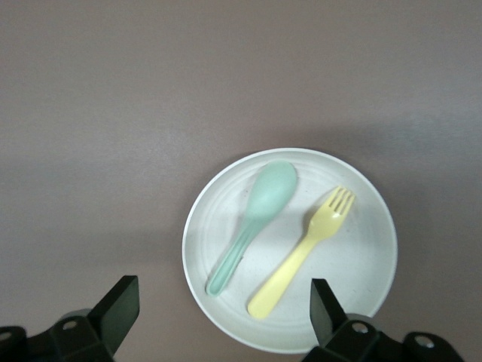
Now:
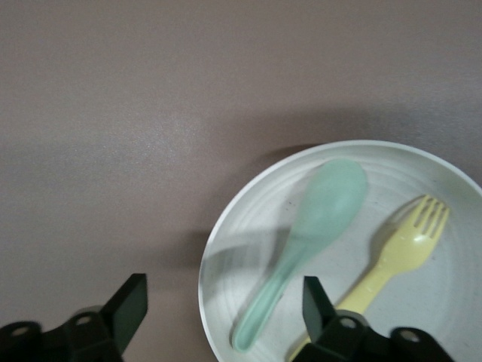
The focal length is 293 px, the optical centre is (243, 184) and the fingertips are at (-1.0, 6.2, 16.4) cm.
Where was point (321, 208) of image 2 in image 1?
[267, 195]
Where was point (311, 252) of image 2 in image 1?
[262, 226]
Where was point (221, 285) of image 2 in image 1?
[199, 250]
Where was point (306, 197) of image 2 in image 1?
[256, 187]
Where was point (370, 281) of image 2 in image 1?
[303, 247]
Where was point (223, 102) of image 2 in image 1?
[200, 121]
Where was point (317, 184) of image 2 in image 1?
[263, 178]
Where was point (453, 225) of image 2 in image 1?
[358, 206]
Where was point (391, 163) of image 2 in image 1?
[313, 163]
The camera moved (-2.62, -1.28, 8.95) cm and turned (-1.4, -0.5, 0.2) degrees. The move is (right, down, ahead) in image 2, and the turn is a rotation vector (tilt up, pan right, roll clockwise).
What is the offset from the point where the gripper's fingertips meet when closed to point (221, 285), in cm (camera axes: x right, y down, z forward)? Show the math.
In image 1: (199, 250)
Lens distortion: small
With the camera's turn undone = (199, 250) rotated by (1.4, 0.5, -0.2) degrees = (202, 243)
Disparity in y = 243 − 285 = -42 px
Pixels from centre = 243 − 184 = 59 px
Depth = (focal length × move down − pixels from centre × move ahead) ÷ disparity = (293 × (-1.28) − 59 × 8.95) ÷ (-42) = (-375.04 − 528.05) ÷ (-42) = -903.09 ÷ (-42) = 21.5 cm
Right of the camera = (x − centre x) × depth ÷ focal length = (221 − 243) × 21.5 ÷ 293 = -1.6 cm
Down from the camera = (y − centre y) × depth ÷ focal length = (285 − 184) × 21.5 ÷ 293 = 7.4 cm
From the fingertips = (right, down, depth) − fingertips = (-1.6, 7.4, 21.5) − (-1.0, 6.2, 16.4) = (-0.6, 1.2, 5.1) cm
If I closed now, would that point be between the fingertips? no
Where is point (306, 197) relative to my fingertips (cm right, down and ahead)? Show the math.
In image 1: (256, 187)
Lens distortion: small
With the camera's turn undone = (256, 187) rotated by (1.4, 0.5, -0.2) degrees = (259, 180)
Disparity in x = 259 − 306 = -47 px
Pixels from centre = 259 − 243 = 16 px
Depth = (focal length × move right − pixels from centre × move ahead) ÷ disparity = (293 × (-2.62) − 16 × 8.95) ÷ (-47) = (-767.66 − 143.2) ÷ (-47) = -910.86 ÷ (-47) = 19.4 cm
Right of the camera = (x − centre x) × depth ÷ focal length = (306 − 243) × 19.4 ÷ 293 = 4.2 cm
Down from the camera = (y − centre y) × depth ÷ focal length = (197 − 184) × 19.4 ÷ 293 = 0.9 cm
From the fingertips = (right, down, depth) − fingertips = (4.2, 0.9, 19.4) − (-1.0, 6.2, 16.4) = (5.2, -5.3, 3.0) cm
If I closed now, would that point be between the fingertips? no
